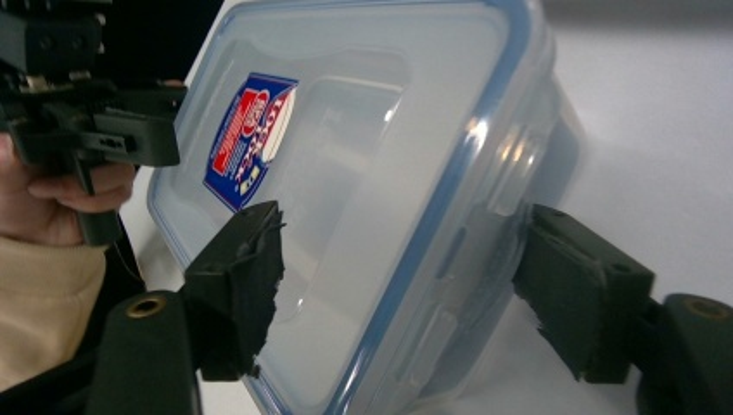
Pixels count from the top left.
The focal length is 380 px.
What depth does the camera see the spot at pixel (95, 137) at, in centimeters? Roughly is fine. 18 centimeters
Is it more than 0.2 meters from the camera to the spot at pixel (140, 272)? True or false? true
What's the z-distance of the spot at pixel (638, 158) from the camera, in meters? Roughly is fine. 0.12 meters
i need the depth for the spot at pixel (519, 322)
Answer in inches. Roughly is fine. 5 inches
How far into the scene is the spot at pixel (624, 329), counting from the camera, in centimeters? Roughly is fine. 6 centimeters
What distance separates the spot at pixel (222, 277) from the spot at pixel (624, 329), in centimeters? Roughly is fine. 7 centimeters
